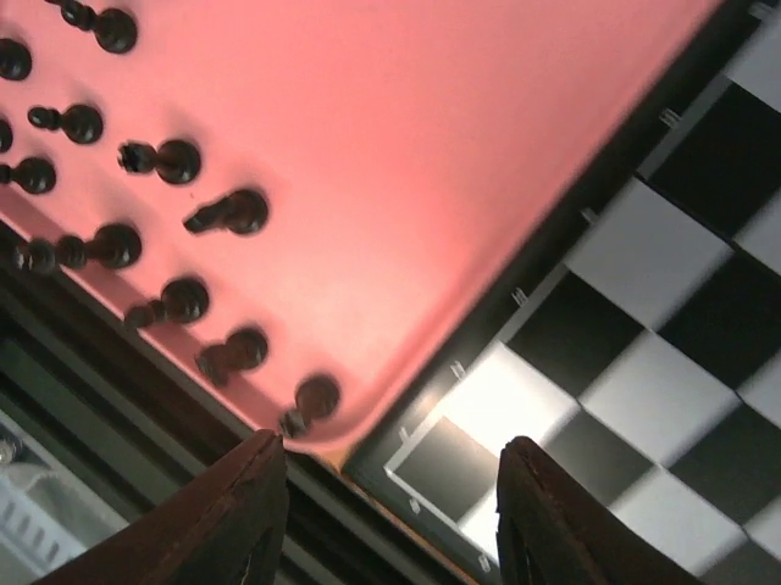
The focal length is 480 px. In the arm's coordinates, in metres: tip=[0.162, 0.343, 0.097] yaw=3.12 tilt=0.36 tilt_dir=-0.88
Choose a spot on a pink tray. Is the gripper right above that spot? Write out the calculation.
Pink tray: at (410, 133)
Spot straight below the gripper: (446, 357)
Gap right in the image ≈ -0.017 m
Gap up in the image ≈ 0.074 m
Image right, in the arm's axes = (cos(yaw), sin(yaw)) = (cos(3.12), sin(3.12)) = (-1.000, 0.022)
Image up, in the arm's axes = (-sin(yaw), cos(yaw)) = (-0.022, -1.000)
Move = gap right * image right + gap up * image up = -0.017 * (-1.000, 0.022) + 0.074 * (-0.022, -1.000) = (0.015, -0.074) m
Goal = tip + move = (0.162, 0.343) + (0.015, -0.074) = (0.177, 0.269) m
Distance to move = sqrt(0.015^2 + (-0.074)^2) = 0.076 m
Lined up (within 0.02 m)? 0.076 >= 0.02, so no
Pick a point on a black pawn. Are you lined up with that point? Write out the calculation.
Black pawn: at (79, 121)
Spot straight below the gripper: (446, 357)
Gap right in the image ≈ -0.145 m
Gap up in the image ≈ 0.081 m
Image right, in the arm's axes = (cos(yaw), sin(yaw)) = (cos(3.12), sin(3.12)) = (-1.000, 0.022)
Image up, in the arm's axes = (-sin(yaw), cos(yaw)) = (-0.022, -1.000)
Move = gap right * image right + gap up * image up = -0.145 * (-1.000, 0.022) + 0.081 * (-0.022, -1.000) = (0.143, -0.084) m
Goal = tip + move = (0.162, 0.343) + (0.143, -0.084) = (0.305, 0.259) m
Distance to move = sqrt(0.143^2 + (-0.084)^2) = 0.166 m
Lined up (within 0.02 m)? 0.166 >= 0.02, so no
